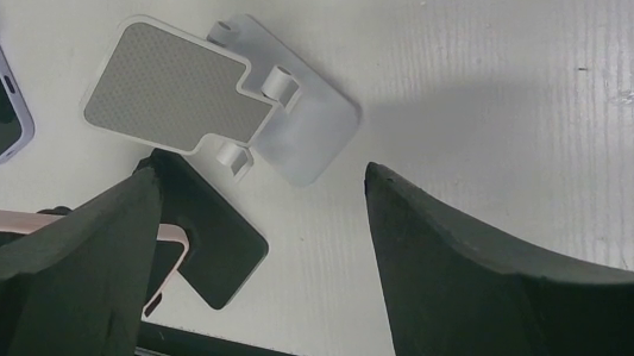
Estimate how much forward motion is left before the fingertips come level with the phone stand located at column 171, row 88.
Around 0.072 m.
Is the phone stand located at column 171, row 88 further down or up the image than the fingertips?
Up.
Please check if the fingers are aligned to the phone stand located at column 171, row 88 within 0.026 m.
Nope.
